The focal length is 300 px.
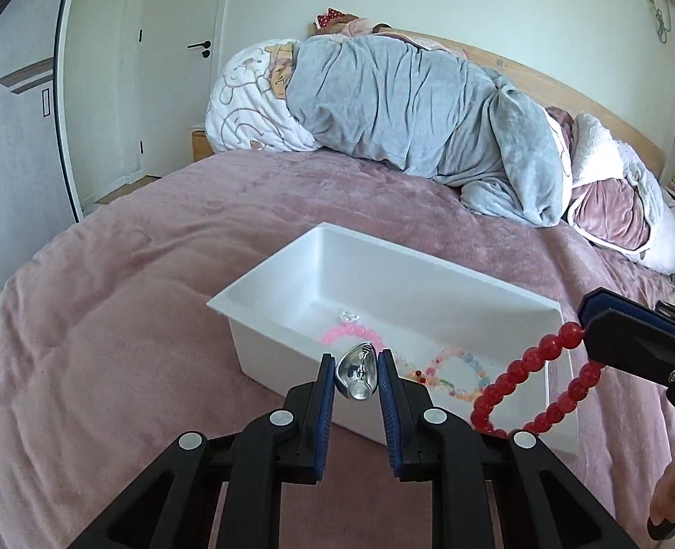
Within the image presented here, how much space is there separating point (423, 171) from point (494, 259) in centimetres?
42.3

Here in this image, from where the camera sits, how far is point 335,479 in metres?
0.194

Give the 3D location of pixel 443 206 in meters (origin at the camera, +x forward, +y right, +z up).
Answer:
(0.658, 0.248, 0.162)

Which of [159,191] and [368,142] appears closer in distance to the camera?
[159,191]

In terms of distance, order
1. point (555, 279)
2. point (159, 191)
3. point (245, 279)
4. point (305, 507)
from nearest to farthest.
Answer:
1. point (305, 507)
2. point (245, 279)
3. point (555, 279)
4. point (159, 191)

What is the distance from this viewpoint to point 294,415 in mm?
83

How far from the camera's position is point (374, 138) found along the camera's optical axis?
75.5 cm

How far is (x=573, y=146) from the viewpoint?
648 millimetres

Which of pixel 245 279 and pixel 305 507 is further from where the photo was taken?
pixel 245 279

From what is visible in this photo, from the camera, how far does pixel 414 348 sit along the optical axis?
325 mm

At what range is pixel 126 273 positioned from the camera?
0.334 meters

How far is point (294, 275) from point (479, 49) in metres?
1.327

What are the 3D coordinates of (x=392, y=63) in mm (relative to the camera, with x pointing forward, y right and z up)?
(682, 147, 605)

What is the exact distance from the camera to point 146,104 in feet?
5.355

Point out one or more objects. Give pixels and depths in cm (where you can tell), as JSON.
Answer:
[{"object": "multicoloured bead bracelet", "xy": [465, 369]}, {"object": "red bead bracelet", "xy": [523, 384]}, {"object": "pink bedspread", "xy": [131, 316], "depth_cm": 28.1}, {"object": "white box", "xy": [271, 277], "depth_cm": 28.5}, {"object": "pink bead bracelet", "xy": [335, 335]}]

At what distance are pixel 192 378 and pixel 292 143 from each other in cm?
73.2

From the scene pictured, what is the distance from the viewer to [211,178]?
57.1 cm

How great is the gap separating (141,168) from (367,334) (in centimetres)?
256.9
